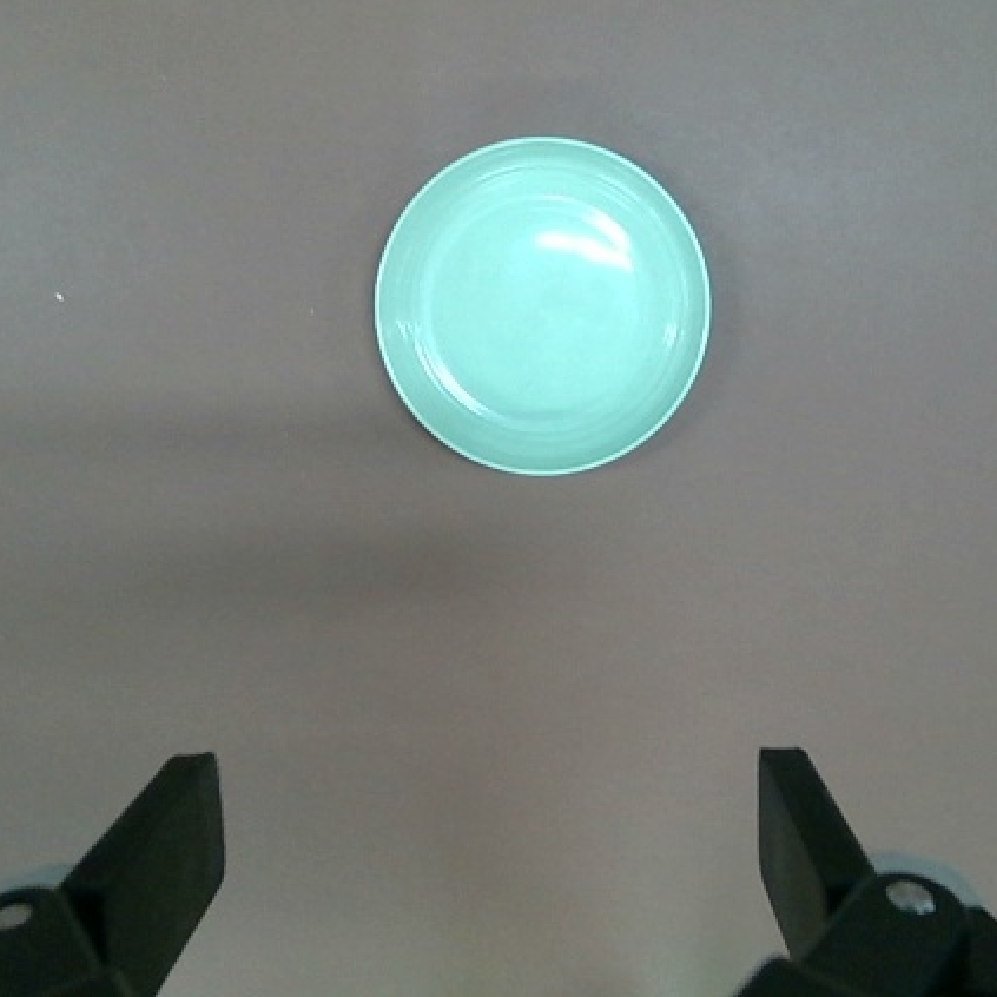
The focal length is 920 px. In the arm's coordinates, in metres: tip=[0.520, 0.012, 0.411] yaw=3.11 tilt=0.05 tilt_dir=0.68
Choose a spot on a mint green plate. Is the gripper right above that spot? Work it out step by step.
Mint green plate: at (540, 276)
Where the gripper would land: (552, 432)
Offset right in the image ~ -0.006 m
Offset up in the image ~ 0.095 m
Image right, in the arm's axes = (cos(yaw), sin(yaw)) = (cos(3.11), sin(3.11)) = (-1.000, 0.032)
Image up, in the arm's axes = (-sin(yaw), cos(yaw)) = (-0.032, -1.000)
Move = offset right * image right + offset up * image up = -0.006 * (-1.000, 0.032) + 0.095 * (-0.032, -1.000) = (0.003, -0.095) m
Goal = tip + move = (0.520, 0.012) + (0.003, -0.095) = (0.523, -0.083) m
Distance to move = sqrt(0.003**2 + (-0.095)**2) = 0.095 m
Lined up (within 0.02 m)? 0.095 >= 0.02, so no
